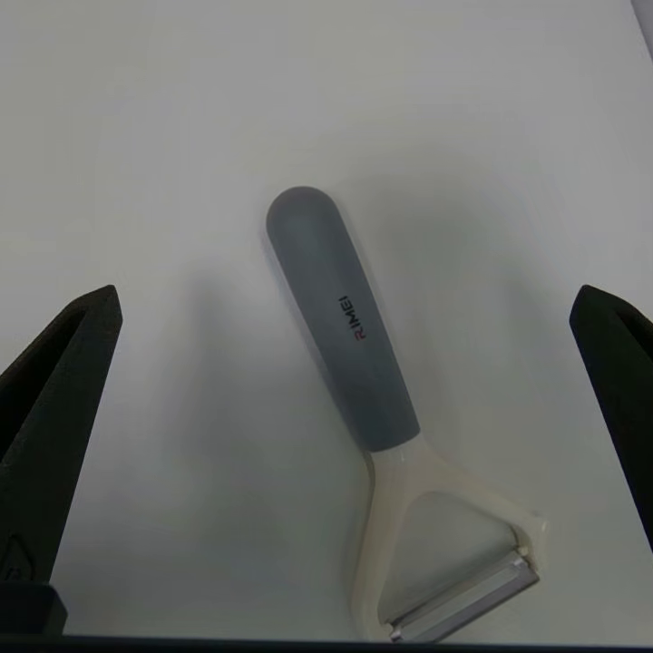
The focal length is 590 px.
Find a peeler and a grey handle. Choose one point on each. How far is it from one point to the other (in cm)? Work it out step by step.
Peeler: pixel (411, 472), depth ≈ 24.6 cm
Grey handle: pixel (307, 228), depth ≈ 22.1 cm
Difference across the image ≈ 10.8 cm
Depth difference = 24.6 − 22.1 = 2.5 cm
Total distance = √(difference across the image² + depth difference²) = √(10.8² + 2.5²) = 11.1 cm
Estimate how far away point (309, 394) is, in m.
0.244
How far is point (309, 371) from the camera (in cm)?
24.6
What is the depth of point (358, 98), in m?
0.274
